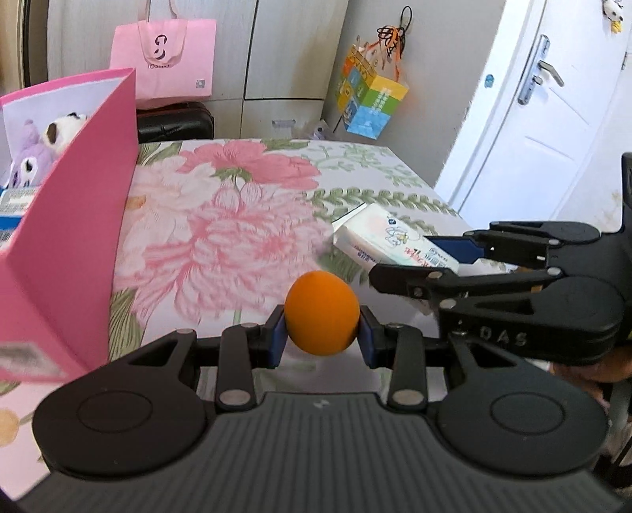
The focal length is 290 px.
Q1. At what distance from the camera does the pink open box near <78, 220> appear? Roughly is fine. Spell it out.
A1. Twelve centimetres

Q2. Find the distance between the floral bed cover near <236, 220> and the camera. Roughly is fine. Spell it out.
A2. Twenty-five centimetres

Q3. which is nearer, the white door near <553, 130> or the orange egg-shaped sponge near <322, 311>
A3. The orange egg-shaped sponge

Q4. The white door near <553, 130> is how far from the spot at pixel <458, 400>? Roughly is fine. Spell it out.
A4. One hundred seven centimetres

